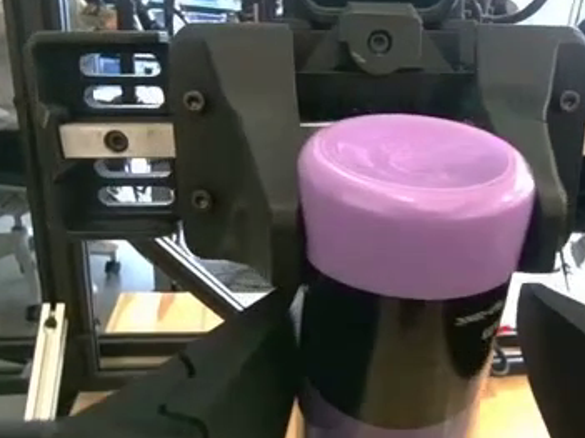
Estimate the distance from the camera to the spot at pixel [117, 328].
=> 67.4 cm
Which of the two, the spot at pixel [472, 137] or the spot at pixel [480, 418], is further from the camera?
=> the spot at pixel [480, 418]
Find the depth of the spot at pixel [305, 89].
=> 15.1 cm
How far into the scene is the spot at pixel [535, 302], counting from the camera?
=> 9.4 cm
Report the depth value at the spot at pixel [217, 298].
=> 55.3 cm
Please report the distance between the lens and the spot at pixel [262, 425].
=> 8.0 cm
